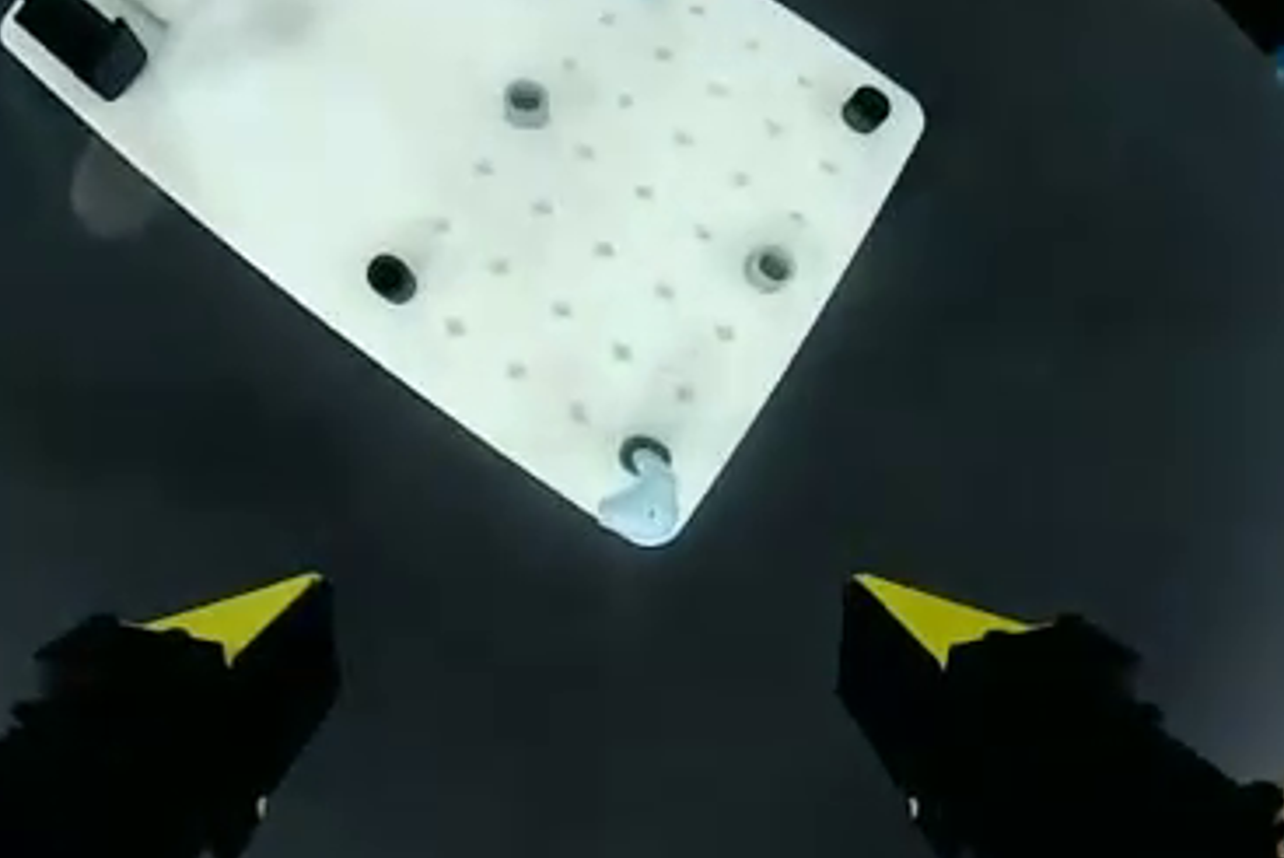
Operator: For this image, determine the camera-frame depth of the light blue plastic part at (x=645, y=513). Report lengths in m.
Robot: It's about 0.160 meters away.
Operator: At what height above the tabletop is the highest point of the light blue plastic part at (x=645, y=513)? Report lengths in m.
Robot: Its top is 0.039 meters up.
